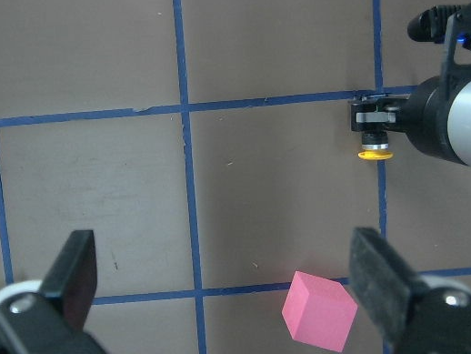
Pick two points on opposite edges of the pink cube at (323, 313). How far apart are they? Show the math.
True size ≈ 8.0 cm
Edge pixels: (286, 301), (352, 323)
Apparent size = √((352 - 286)² + (323 - 301)²) = 70 px
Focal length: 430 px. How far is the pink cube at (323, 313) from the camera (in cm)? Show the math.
Depth = focal length · true size / apparent size = 430 · 8.0 / 70 = 49.1 cm
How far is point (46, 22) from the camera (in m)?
0.51
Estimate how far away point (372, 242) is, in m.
0.13
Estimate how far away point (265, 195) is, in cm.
53.2
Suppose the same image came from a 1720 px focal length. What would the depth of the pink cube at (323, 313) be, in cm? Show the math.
Depth = focal length · true size / apparent size = 1720 · 8.0 / 70 = 196.6 cm
